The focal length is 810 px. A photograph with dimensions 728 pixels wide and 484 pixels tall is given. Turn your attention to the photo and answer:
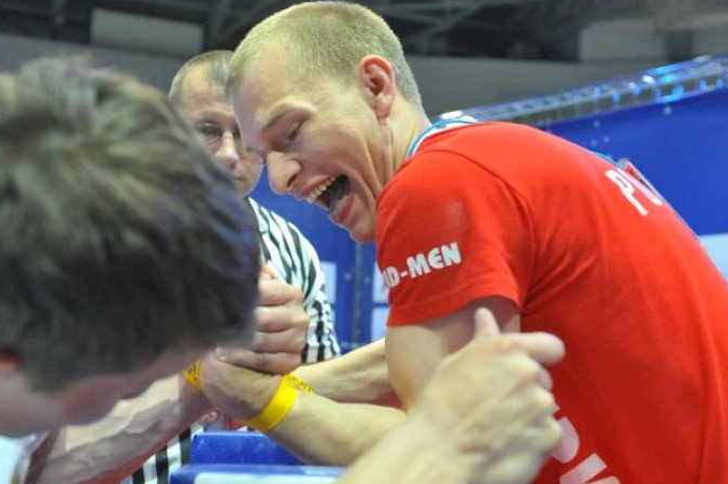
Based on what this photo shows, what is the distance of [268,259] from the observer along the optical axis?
2.60 meters

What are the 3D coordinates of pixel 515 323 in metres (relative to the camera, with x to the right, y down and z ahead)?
(0.20, 0.11, 1.07)

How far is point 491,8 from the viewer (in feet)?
38.0

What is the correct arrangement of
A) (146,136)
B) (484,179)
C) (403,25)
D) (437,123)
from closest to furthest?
1. (146,136)
2. (484,179)
3. (437,123)
4. (403,25)

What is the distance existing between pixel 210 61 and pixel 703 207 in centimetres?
216

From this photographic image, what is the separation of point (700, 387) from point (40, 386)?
2.80 ft

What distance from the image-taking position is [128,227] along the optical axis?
62 cm

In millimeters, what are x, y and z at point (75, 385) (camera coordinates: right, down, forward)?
(-241, 120, 681)

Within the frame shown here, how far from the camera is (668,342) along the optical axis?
3.64 ft

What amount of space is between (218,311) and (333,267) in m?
4.30

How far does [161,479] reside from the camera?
2199 mm

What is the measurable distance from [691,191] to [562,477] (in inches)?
102

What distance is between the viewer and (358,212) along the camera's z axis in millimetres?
1663

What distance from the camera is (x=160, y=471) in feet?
7.19

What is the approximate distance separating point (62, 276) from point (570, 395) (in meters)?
0.76

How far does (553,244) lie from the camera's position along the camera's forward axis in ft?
3.62

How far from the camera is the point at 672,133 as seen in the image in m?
3.48

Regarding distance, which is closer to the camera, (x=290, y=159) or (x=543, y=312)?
(x=543, y=312)

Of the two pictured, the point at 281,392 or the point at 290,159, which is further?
the point at 290,159

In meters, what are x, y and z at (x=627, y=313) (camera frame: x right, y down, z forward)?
(0.36, 0.10, 1.11)

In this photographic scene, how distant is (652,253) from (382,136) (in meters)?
0.59

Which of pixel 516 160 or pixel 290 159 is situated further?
pixel 290 159

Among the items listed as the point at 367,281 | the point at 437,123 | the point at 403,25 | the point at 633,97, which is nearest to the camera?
the point at 437,123
